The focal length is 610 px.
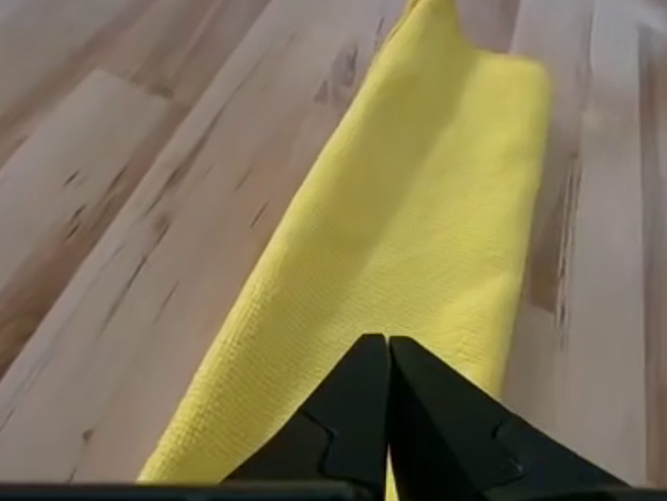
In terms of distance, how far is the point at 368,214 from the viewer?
258 mm

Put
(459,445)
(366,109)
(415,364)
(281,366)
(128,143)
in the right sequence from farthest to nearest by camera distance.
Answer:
(366,109)
(128,143)
(281,366)
(415,364)
(459,445)

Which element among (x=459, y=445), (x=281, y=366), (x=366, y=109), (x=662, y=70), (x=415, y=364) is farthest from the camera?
(x=662, y=70)

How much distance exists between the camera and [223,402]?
196mm

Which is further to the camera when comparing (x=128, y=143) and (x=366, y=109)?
(x=366, y=109)

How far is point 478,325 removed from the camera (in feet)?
0.777

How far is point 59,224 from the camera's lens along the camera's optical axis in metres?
0.216

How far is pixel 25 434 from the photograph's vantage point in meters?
0.177

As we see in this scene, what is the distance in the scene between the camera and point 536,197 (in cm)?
29.6

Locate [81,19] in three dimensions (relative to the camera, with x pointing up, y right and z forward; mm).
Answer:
(103, -113, 273)

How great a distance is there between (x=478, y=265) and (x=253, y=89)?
0.424ft

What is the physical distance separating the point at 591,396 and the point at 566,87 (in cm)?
19.7

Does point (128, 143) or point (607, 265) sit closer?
point (128, 143)

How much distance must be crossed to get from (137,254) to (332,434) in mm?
167

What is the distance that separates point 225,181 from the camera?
9.76 inches

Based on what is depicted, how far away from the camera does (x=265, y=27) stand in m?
0.308

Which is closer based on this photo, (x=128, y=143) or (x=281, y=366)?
(x=281, y=366)

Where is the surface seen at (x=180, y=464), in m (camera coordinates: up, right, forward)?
(-0.064, -0.046, 0.181)

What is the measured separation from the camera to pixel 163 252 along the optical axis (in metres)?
0.222

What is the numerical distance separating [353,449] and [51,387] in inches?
5.98

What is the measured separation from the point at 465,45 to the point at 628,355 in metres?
0.181

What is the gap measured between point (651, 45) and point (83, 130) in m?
0.377

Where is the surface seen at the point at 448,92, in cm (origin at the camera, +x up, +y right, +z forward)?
(8.0, 5.9, 31.1)
